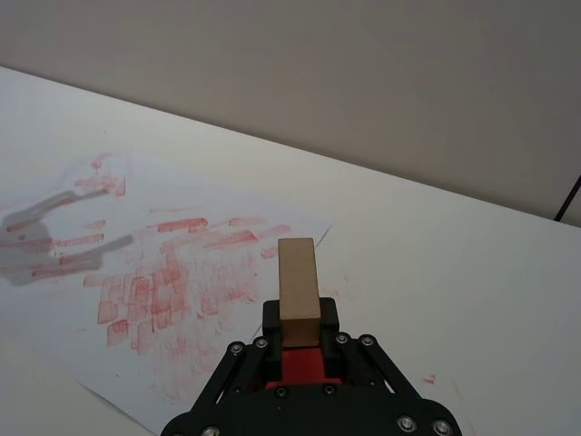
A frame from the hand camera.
> How far back from the lens is the spot at (372, 400)?
The distance from the camera to the spot at (372, 400) comes out to 10.7 centimeters.
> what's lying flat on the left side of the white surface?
it's white paper covered in red marks.
> The point seen at (299, 291) to the spot at (359, 203), how far?
A straight line from the point seen at (299, 291) to the spot at (359, 203) would be 19.4 centimeters long.
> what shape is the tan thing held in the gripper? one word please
rectangular
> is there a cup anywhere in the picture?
no, there's no cup in view.
